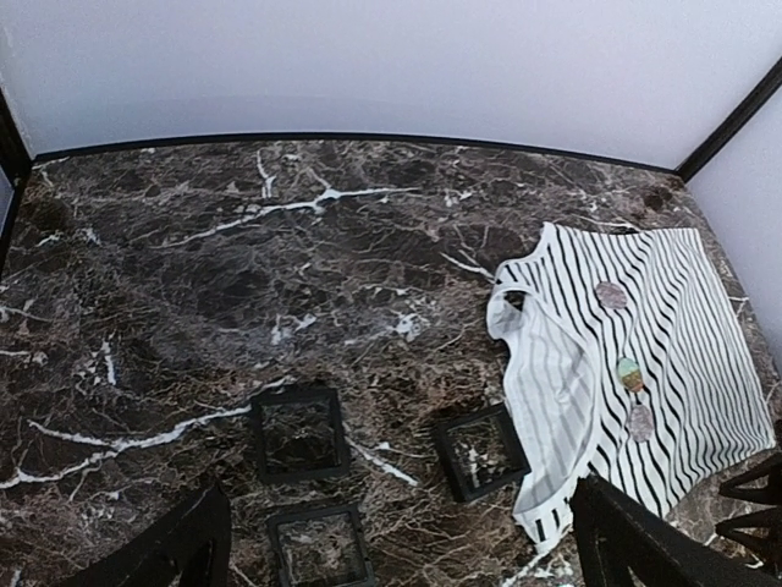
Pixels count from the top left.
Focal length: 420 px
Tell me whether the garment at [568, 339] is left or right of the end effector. right
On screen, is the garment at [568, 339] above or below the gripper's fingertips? above
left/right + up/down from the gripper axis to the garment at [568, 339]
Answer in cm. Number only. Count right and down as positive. (19.4, 13.1)
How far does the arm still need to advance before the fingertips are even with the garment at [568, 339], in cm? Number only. 30.3
